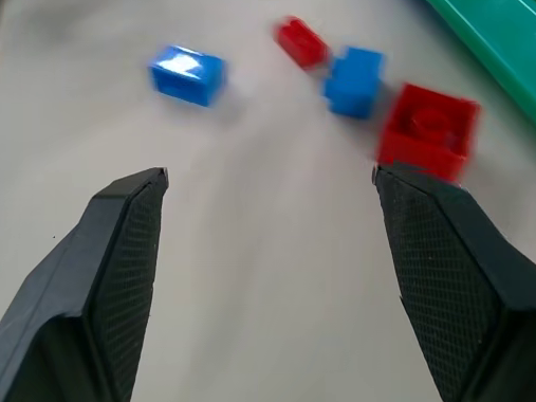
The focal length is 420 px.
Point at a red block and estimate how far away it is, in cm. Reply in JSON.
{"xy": [428, 134], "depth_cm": 17.0}
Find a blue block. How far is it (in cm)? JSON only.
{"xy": [186, 74], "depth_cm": 20.4}
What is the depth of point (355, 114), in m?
0.202
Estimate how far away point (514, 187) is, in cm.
17.0
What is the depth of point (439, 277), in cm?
7.2
